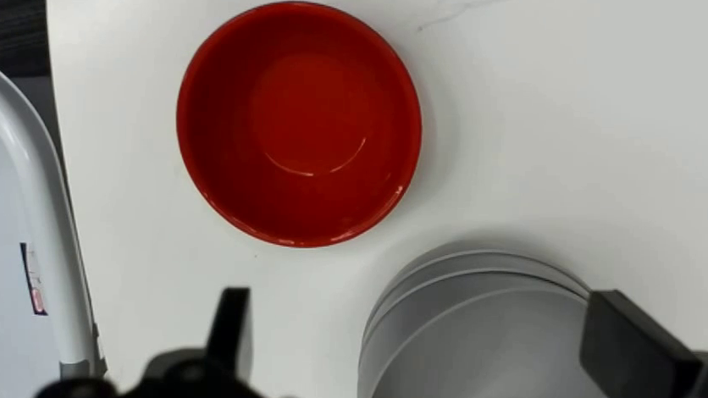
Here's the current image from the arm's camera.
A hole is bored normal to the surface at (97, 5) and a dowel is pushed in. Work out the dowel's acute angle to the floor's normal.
0 deg

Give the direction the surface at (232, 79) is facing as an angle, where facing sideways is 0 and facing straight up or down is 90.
31 deg

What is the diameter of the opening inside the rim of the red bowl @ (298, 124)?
6 in

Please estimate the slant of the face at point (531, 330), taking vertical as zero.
81 deg

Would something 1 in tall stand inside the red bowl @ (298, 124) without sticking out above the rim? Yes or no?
Yes

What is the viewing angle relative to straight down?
20 deg

